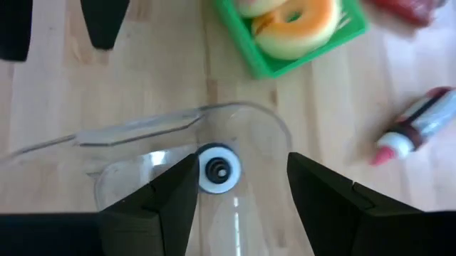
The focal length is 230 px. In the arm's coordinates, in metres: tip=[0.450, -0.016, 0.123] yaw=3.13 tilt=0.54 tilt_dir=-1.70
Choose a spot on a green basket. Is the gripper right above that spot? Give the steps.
Green basket: at (350, 31)
Going straight down, the gripper lands at: (240, 165)
Error right in the image ≈ 0.111 m
Error up in the image ≈ 0.124 m
Image right, in the arm's axes = (cos(yaw), sin(yaw)) = (cos(3.13), sin(3.13)) = (-1.000, 0.012)
Image up, in the arm's axes = (-sin(yaw), cos(yaw)) = (-0.012, -1.000)
Move = error right · image right + error up · image up = 0.111 · (-1.000, 0.012) + 0.124 · (-0.012, -1.000) = (-0.112, -0.123) m
New position = tip + move = (0.450, -0.016) + (-0.112, -0.123) = (0.338, -0.139) m
Distance to move = √((-0.112)² + (-0.123)²) = 0.166 m
Lined up (within 0.02 m)? 0.166 ≥ 0.02, so no
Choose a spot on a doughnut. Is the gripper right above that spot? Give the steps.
Doughnut: at (295, 28)
Going straight down, the gripper lands at: (240, 165)
Error right in the image ≈ 0.059 m
Error up in the image ≈ 0.127 m
Image right, in the arm's axes = (cos(yaw), sin(yaw)) = (cos(3.13), sin(3.13)) = (-1.000, 0.012)
Image up, in the arm's axes = (-sin(yaw), cos(yaw)) = (-0.012, -1.000)
Move = error right · image right + error up · image up = 0.059 · (-1.000, 0.012) + 0.127 · (-0.012, -1.000) = (-0.061, -0.126) m
New position = tip + move = (0.450, -0.016) + (-0.061, -0.126) = (0.389, -0.142) m
Distance to move = √((-0.061)² + (-0.126)²) = 0.140 m
Lined up (within 0.02 m)? 0.140 ≥ 0.02, so no
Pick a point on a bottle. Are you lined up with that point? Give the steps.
Bottle: at (431, 113)
Going straight down, the gripper lands at: (240, 165)
Error right in the image ≈ 0.210 m
Error up in the image ≈ 0.055 m
Image right, in the arm's axes = (cos(yaw), sin(yaw)) = (cos(3.13), sin(3.13)) = (-1.000, 0.012)
Image up, in the arm's axes = (-sin(yaw), cos(yaw)) = (-0.012, -1.000)
Move = error right · image right + error up · image up = 0.210 · (-1.000, 0.012) + 0.055 · (-0.012, -1.000) = (-0.211, -0.052) m
New position = tip + move = (0.450, -0.016) + (-0.211, -0.052) = (0.239, -0.068) m
Distance to move = √((-0.211)² + (-0.052)²) = 0.217 m
Lined up (within 0.02 m)? 0.217 ≥ 0.02, so no
